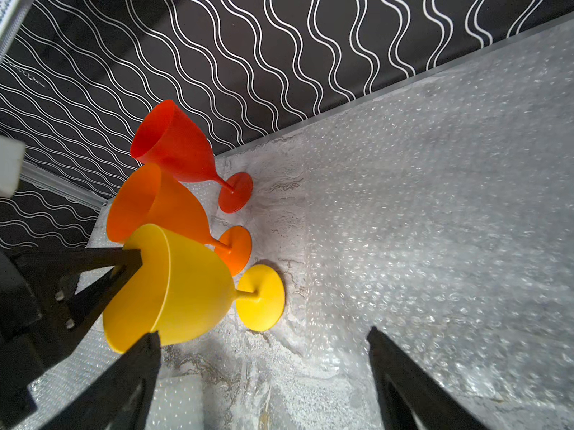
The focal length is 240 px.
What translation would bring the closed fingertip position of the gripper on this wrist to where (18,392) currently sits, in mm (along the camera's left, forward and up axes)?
(152, 35, -48)

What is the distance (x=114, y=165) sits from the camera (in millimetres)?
586

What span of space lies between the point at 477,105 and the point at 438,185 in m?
0.097

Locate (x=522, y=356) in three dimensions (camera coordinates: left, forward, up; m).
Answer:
(-0.172, 0.193, -0.097)

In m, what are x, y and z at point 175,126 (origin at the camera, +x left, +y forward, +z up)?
(0.132, 0.274, 0.098)

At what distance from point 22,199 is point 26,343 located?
729 mm

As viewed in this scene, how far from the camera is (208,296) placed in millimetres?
199

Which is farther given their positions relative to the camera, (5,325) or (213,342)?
(213,342)

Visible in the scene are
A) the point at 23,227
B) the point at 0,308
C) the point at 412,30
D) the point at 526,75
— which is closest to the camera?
the point at 0,308

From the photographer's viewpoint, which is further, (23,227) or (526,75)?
(23,227)

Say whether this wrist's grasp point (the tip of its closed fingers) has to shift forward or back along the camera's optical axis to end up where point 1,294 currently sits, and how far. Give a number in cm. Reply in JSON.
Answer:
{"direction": "forward", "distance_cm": 3.8}

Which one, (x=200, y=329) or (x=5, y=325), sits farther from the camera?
(x=200, y=329)

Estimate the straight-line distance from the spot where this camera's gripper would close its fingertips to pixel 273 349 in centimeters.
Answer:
20.7

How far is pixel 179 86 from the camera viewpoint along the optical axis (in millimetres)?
390

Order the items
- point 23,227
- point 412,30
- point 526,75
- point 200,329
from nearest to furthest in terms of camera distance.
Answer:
point 200,329 < point 526,75 < point 412,30 < point 23,227

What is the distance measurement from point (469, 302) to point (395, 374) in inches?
7.26

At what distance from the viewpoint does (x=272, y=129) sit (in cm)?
45.0

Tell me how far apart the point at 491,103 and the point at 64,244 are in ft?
3.291

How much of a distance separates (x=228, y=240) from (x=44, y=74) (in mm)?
426

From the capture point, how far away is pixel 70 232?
0.690 m

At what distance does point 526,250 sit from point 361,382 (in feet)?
0.571

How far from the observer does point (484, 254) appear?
0.226 meters

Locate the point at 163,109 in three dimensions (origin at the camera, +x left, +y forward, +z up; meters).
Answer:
(0.161, 0.298, 0.127)

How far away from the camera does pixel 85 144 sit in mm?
528

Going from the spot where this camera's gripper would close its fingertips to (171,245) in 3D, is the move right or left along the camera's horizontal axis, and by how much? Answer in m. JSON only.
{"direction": "left", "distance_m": 0.086}

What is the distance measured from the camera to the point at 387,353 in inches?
3.32

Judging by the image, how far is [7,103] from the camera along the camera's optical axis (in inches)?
17.32
